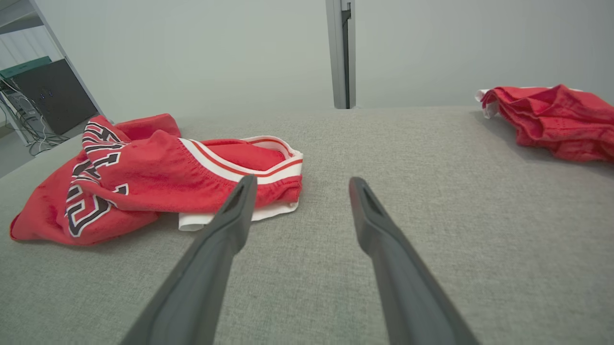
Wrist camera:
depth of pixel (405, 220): 0.19 m.
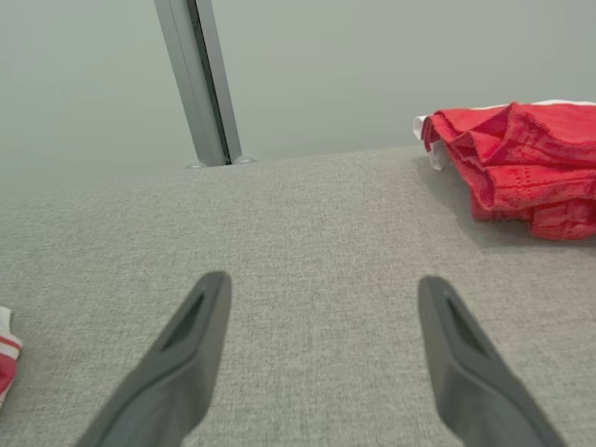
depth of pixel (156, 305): 0.23 m.
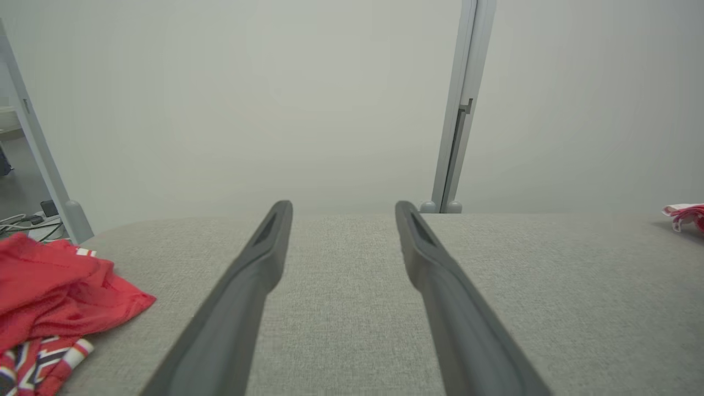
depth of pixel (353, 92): 0.59 m.
